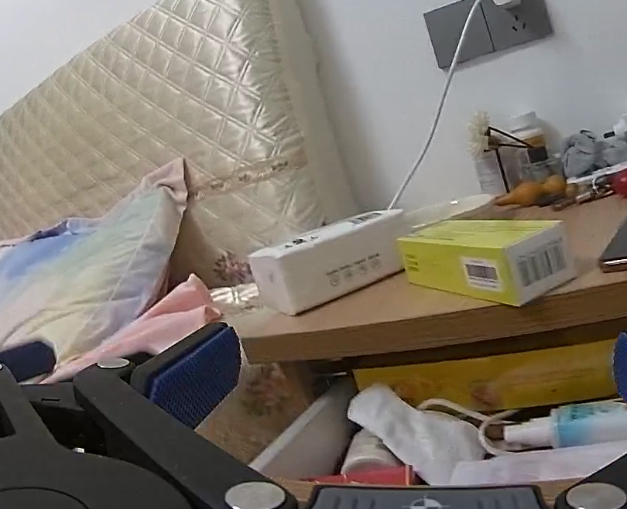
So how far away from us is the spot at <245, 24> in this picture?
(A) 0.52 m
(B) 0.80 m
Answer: (B) 0.80 m
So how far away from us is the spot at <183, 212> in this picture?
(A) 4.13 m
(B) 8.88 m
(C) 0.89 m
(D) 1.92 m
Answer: (C) 0.89 m
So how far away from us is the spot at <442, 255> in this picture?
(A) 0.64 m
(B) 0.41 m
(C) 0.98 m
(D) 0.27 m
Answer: (B) 0.41 m
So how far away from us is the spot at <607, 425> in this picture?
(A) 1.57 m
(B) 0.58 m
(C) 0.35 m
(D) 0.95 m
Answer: (C) 0.35 m
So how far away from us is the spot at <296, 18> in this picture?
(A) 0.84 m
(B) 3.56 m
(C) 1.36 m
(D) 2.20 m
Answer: (A) 0.84 m
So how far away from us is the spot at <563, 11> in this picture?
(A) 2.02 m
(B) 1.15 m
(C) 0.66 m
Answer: (C) 0.66 m
